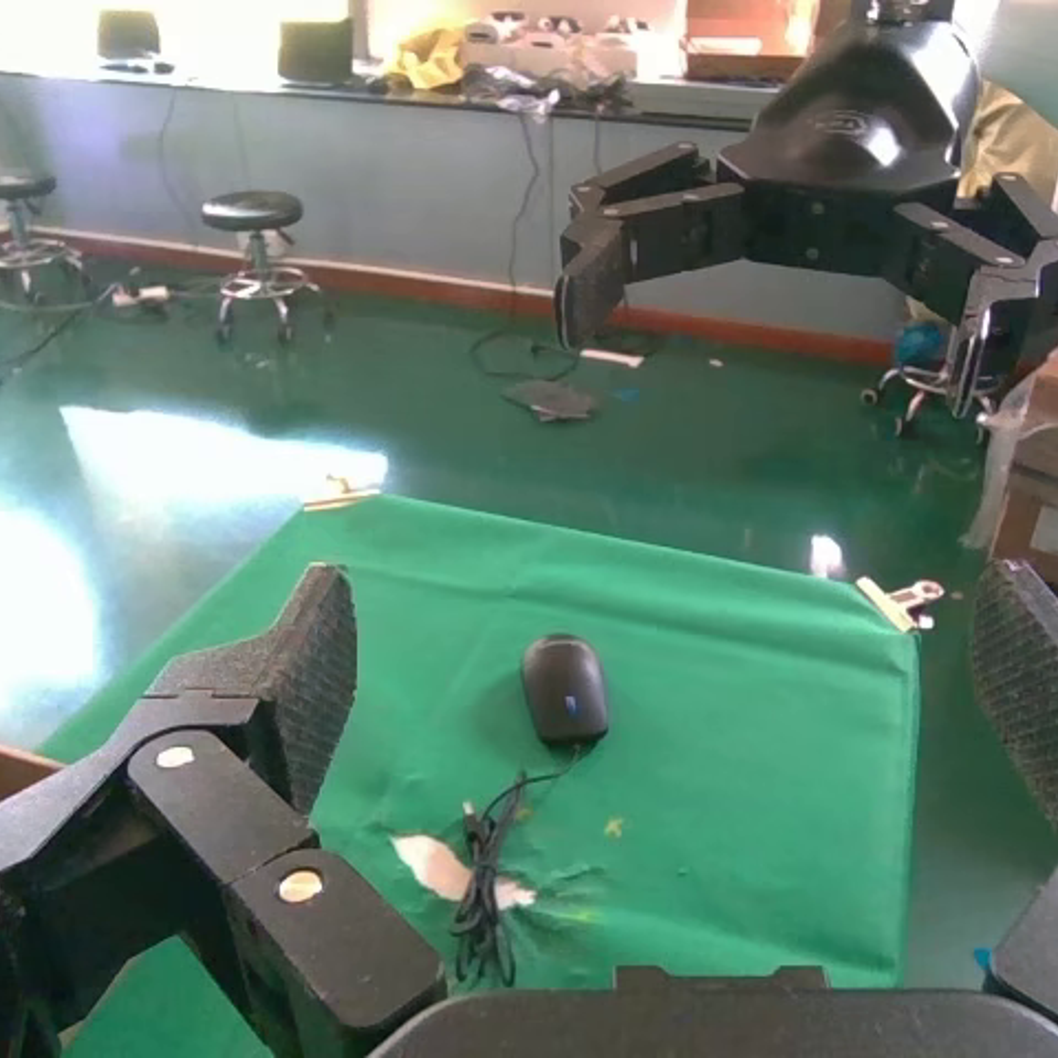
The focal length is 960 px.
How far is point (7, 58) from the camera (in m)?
3.91
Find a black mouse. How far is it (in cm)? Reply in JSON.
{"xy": [565, 688], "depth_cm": 71.1}
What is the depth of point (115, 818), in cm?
10.2
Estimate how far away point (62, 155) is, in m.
4.05
